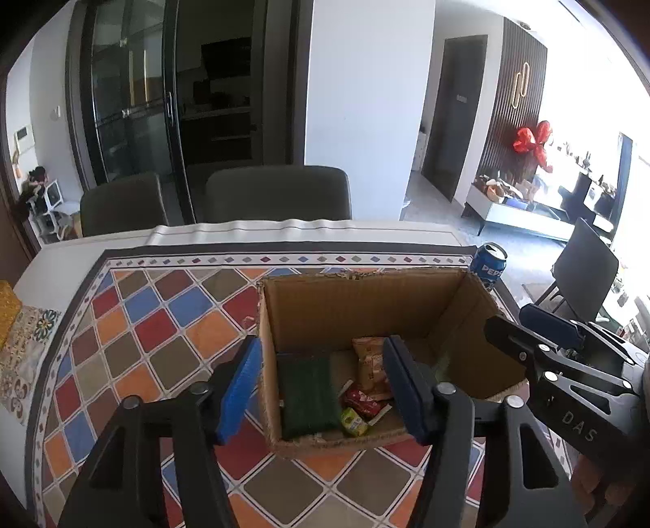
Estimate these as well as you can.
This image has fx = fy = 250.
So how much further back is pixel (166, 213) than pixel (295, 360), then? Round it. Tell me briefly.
Close to 0.34 m.
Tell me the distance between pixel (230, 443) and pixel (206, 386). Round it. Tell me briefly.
approx 0.23 m
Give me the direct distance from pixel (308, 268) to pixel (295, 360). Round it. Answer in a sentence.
It comes to 0.20 m.
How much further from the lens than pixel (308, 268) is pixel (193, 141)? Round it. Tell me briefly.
By about 2.11 m.
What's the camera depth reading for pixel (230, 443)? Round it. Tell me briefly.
Roughly 0.23 m from the viewpoint.
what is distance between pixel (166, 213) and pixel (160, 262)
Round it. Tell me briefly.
About 0.28 m apart.
